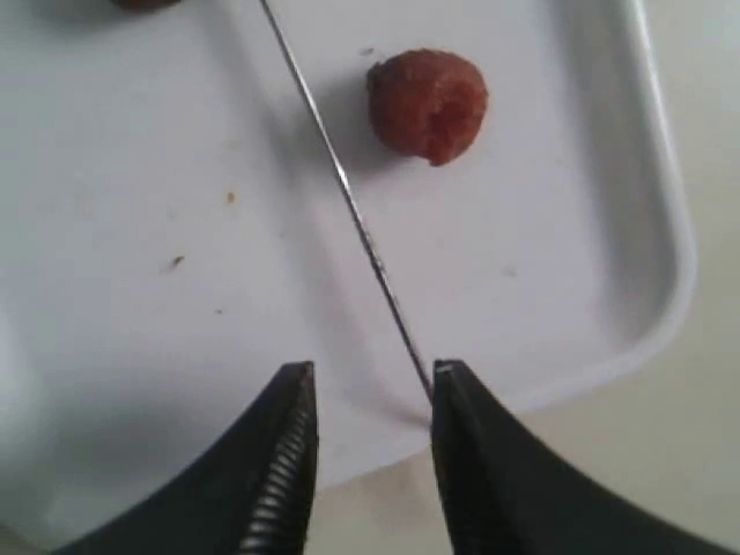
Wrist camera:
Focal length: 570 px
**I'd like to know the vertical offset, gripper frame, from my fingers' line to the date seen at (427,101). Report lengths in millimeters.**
Move 59 millimetres up.

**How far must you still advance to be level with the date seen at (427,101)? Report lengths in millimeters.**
The date seen at (427,101) is 25 millimetres ahead.

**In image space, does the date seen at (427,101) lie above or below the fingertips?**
The date seen at (427,101) appears above the fingertips in the photo.

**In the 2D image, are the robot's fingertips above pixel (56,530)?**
Yes.

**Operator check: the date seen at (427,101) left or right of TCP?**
That's right.

